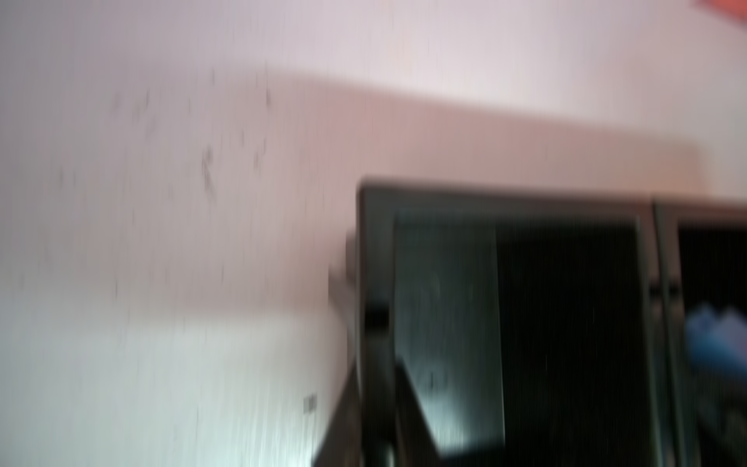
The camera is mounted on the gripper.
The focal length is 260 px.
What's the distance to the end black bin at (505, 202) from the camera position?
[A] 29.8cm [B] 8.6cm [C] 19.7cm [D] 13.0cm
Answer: B
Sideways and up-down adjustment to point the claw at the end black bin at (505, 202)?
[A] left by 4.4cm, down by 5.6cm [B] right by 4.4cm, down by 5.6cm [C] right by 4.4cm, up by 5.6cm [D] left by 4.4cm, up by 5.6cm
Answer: C
